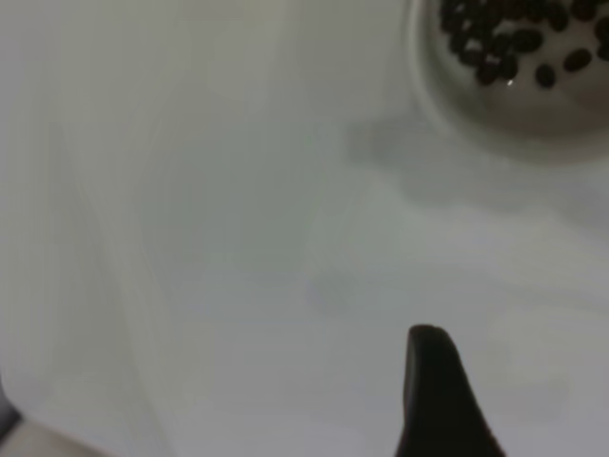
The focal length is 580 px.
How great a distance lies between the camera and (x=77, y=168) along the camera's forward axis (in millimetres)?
294

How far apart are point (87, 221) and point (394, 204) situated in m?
0.16

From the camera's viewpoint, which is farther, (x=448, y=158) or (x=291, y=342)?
(x=291, y=342)

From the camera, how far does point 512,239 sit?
24.2 centimetres

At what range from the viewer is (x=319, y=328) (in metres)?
0.29

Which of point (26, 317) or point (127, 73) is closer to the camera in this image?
point (127, 73)

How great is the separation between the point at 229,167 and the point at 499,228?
121 mm

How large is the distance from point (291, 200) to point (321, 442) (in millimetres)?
149

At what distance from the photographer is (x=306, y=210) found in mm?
265

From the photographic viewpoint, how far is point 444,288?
0.859 feet

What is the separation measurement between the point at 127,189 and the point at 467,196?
16.4 cm

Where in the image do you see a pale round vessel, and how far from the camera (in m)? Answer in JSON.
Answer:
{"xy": [447, 105], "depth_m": 0.225}

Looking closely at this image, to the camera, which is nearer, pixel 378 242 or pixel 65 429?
pixel 378 242

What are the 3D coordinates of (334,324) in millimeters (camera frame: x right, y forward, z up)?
(12, 289, -44)

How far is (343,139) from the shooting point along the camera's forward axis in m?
0.24

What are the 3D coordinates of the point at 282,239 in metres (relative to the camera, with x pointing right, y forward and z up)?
(-0.014, 0.276, -0.002)

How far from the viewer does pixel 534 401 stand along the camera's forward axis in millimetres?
276

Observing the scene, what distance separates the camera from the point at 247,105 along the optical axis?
25.0 centimetres
